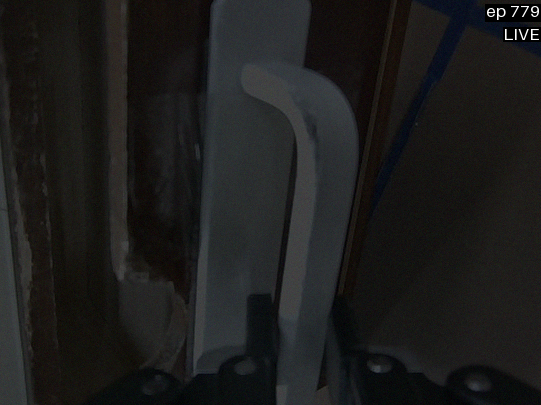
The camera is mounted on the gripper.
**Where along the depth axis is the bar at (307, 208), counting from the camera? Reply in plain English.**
121 mm.

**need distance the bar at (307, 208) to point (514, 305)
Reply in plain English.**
Just about 195 mm.

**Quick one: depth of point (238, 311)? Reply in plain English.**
Maybe 159 mm.

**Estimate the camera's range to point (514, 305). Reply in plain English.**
269 mm from the camera.

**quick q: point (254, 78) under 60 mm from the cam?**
no

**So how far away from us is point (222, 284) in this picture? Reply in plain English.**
About 151 mm from the camera.

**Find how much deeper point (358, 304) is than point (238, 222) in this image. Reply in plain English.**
Point (358, 304) is 210 mm farther back.

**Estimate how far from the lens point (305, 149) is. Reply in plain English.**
Its depth is about 116 mm.

